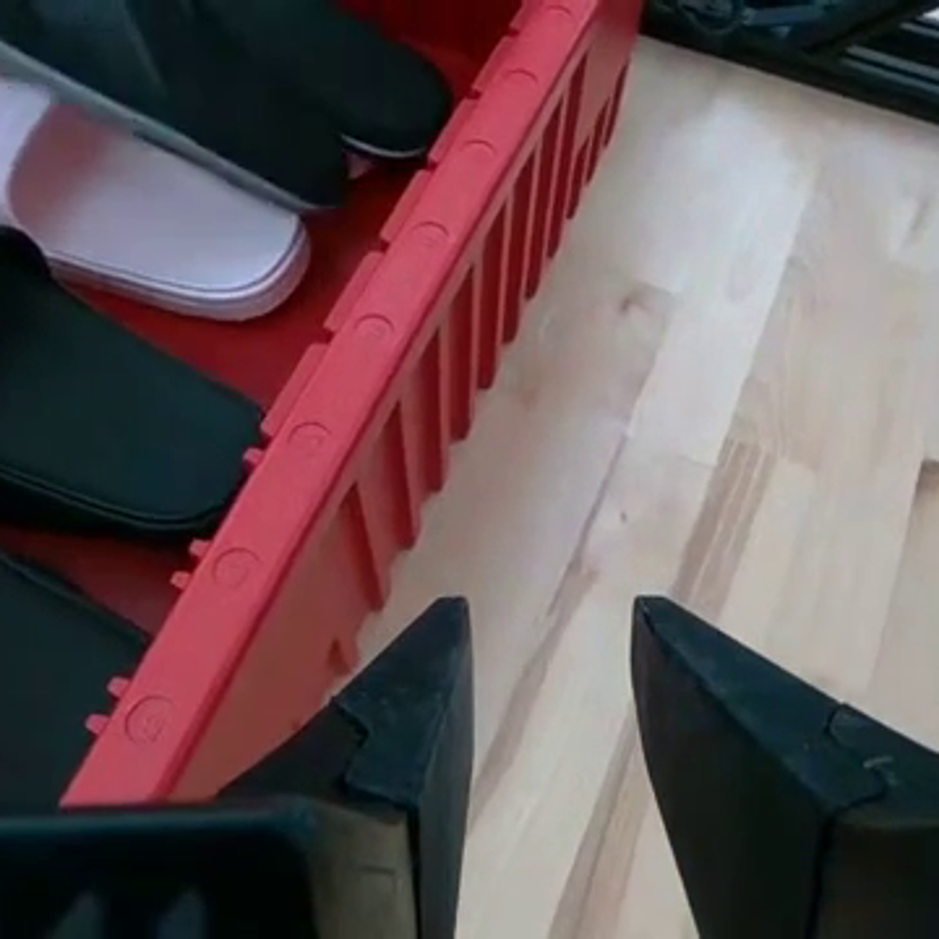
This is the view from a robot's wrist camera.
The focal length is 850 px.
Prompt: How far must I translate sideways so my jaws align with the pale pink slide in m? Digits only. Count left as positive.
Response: 0.204

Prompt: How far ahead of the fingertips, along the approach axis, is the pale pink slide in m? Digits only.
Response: 0.351

